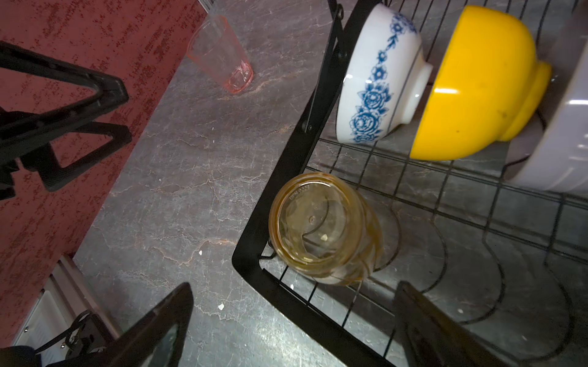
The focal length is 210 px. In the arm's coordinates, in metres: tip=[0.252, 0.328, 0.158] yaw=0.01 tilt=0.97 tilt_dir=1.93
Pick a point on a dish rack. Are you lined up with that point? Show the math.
Dish rack: at (487, 242)
Spot straight below the gripper: (348, 286)
Gap right in the image: about 0.120 m
Gap up in the image: about 0.033 m
Image right, in the arm's axes = (cos(yaw), sin(yaw)) = (cos(0.01), sin(0.01)) = (1.000, 0.010)
Image up, in the arm's axes = (-sin(yaw), cos(yaw)) = (-0.010, 1.000)
Move = gap right * image right + gap up * image up = 0.120 * (1.000, 0.010) + 0.033 * (-0.010, 1.000) = (0.120, 0.034) m
Target = tip + move = (0.252, 0.328) + (0.120, 0.034) = (0.372, 0.362) m
Length of the move = sqrt(0.120^2 + 0.034^2) = 0.125 m
Lined up (within 0.02 m)? 0.125 >= 0.02, so no
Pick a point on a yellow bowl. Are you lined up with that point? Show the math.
Yellow bowl: at (493, 78)
Spot straight below the gripper: (348, 286)
Gap right in the image: about 0.119 m
Gap up in the image: about 0.110 m
Image right, in the arm's axes = (cos(yaw), sin(yaw)) = (cos(0.01), sin(0.01)) = (1.000, 0.010)
Image up, in the arm's axes = (-sin(yaw), cos(yaw)) = (-0.010, 1.000)
Move = gap right * image right + gap up * image up = 0.119 * (1.000, 0.010) + 0.110 * (-0.010, 1.000) = (0.118, 0.111) m
Target = tip + move = (0.252, 0.328) + (0.118, 0.111) = (0.370, 0.439) m
Length of the move = sqrt(0.118^2 + 0.111^2) = 0.162 m
Lined up (within 0.02 m)? 0.162 >= 0.02, so no
